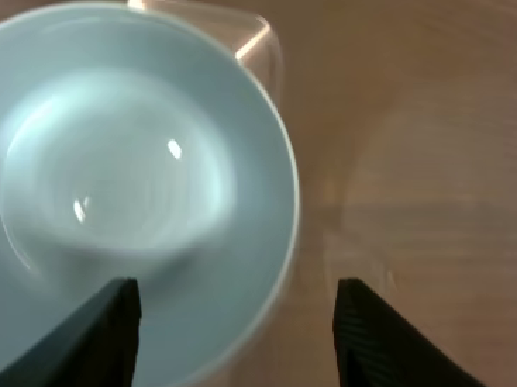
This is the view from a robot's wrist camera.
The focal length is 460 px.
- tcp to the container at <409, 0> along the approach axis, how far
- about 16.1 centimeters
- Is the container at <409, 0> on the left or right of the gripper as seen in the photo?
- right
